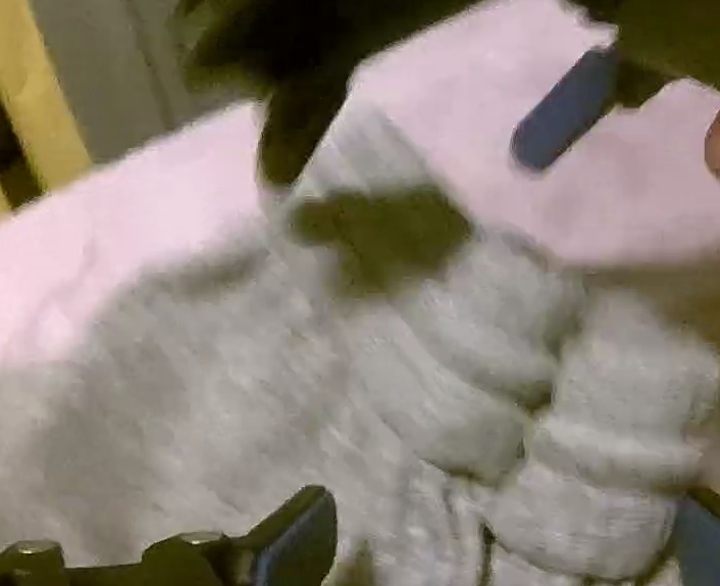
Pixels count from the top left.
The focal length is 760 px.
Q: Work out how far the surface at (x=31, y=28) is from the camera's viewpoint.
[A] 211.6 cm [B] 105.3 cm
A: [B]
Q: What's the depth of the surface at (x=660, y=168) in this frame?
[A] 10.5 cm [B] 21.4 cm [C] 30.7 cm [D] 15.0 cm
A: [C]
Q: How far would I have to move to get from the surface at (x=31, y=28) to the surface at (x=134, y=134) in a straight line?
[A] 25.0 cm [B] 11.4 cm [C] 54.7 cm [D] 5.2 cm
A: [A]
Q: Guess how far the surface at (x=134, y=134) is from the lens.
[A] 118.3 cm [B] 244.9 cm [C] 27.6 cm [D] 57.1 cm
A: [A]
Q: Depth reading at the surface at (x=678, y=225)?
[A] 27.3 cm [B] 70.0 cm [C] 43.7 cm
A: [A]
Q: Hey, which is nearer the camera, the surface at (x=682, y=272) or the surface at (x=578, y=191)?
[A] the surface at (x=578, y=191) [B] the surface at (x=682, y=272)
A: [B]
